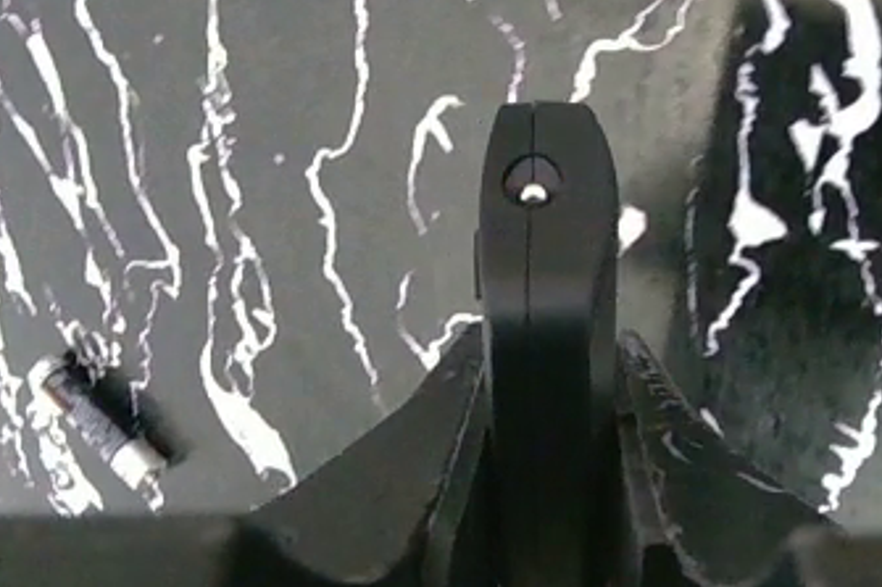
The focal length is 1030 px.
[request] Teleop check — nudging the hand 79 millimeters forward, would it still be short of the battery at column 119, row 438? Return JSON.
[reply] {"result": false}
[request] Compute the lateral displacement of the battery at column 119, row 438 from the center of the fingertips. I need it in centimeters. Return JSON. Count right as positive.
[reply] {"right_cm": -11.2}
